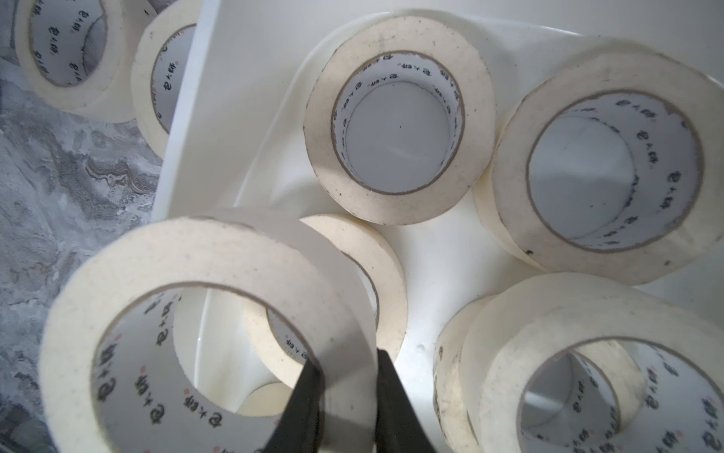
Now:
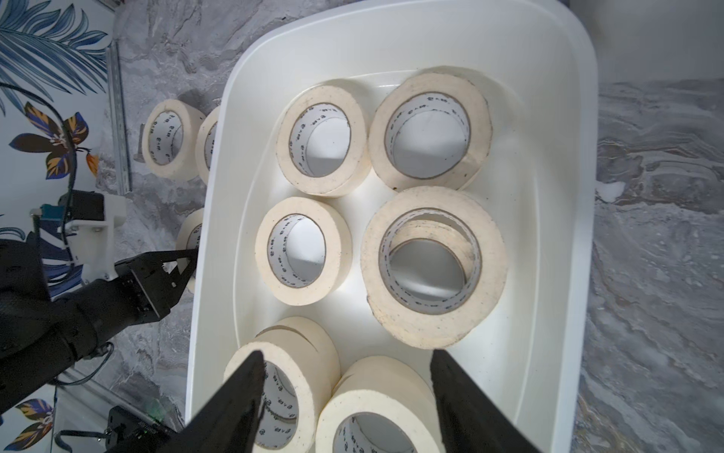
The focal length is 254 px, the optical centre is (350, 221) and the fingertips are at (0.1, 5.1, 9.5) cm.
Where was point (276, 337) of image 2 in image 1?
out of view
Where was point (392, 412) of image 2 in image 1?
out of view
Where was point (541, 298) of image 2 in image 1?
out of view
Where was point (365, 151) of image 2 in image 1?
[486, 172]
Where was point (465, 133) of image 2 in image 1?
[656, 180]
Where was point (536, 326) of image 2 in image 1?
out of view
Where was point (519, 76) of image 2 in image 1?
out of view
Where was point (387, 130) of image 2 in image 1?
[535, 141]
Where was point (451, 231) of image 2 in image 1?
[618, 350]
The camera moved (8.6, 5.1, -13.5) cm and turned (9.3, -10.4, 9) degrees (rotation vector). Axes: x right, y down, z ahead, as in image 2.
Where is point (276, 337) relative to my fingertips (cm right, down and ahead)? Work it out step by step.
In image 1: out of view, so can't triangulate
Depth by eye ≈ 27.0 cm
Right of the camera ≈ -7.8 cm
Down from the camera ≈ 11.5 cm
Offset = (right, down, depth) - fingertips = (-7.8, 11.5, 27.0) - (0.1, 5.1, 9.5) = (-7.9, 6.4, 17.5) cm
Would the fingertips close on that exact spot? no
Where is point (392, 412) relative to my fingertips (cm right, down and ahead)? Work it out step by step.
In image 1: out of view, so can't triangulate
Depth by eye ≈ 21.3 cm
Right of the camera ≈ 3.6 cm
Down from the camera ≈ 14.9 cm
Offset = (right, down, depth) - fingertips = (3.6, 14.9, 21.3) - (0.1, 5.1, 9.5) = (3.5, 9.8, 11.8) cm
Would the fingertips close on that exact spot? no
